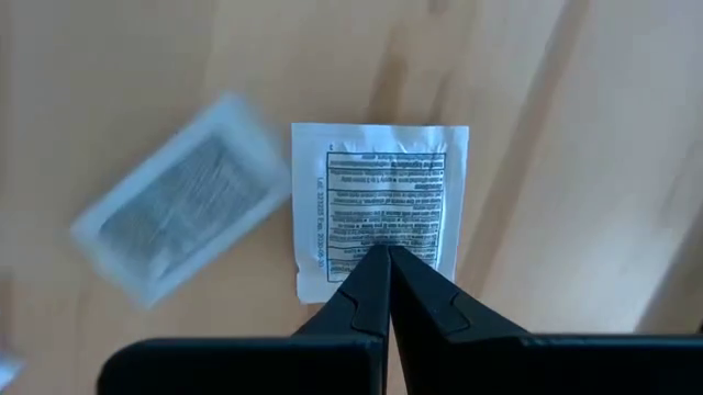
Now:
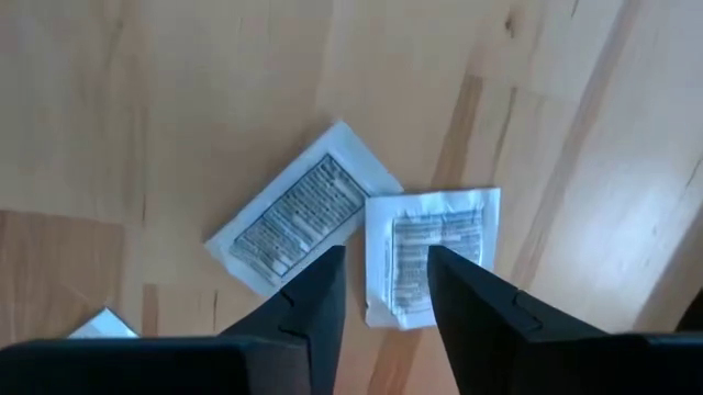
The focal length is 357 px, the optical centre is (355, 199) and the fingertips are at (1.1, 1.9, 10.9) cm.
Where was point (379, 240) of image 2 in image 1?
[310, 183]
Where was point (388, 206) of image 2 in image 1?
[320, 136]
